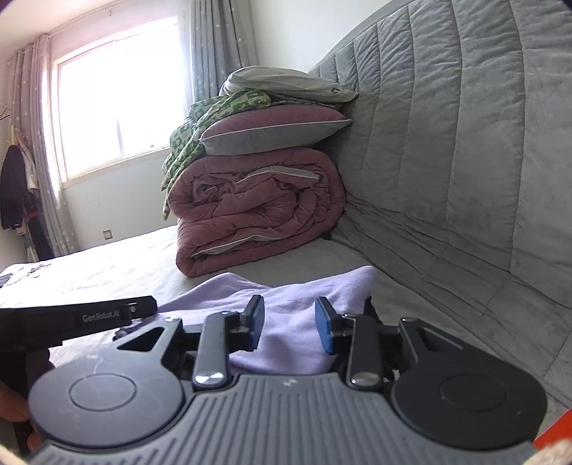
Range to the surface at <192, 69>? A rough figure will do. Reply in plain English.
Looking through the camera, the surface at <192, 69> is about 181 cm away.
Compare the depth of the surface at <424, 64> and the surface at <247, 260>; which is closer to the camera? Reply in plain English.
Between the surface at <424, 64> and the surface at <247, 260>, the lens is nearest to the surface at <424, 64>.
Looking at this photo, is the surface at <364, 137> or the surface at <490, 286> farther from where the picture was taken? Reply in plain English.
Looking at the surface at <364, 137> and the surface at <490, 286>, the one further back is the surface at <364, 137>.
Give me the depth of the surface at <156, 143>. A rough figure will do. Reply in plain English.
As far as I can tell, the surface at <156, 143> is 218 cm from the camera.
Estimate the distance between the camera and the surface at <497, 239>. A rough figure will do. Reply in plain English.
As far as I can tell, the surface at <497, 239> is 31 cm from the camera.
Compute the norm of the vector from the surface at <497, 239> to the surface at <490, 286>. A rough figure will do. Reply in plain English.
The estimated distance from the surface at <490, 286> to the surface at <497, 239> is 7 cm.
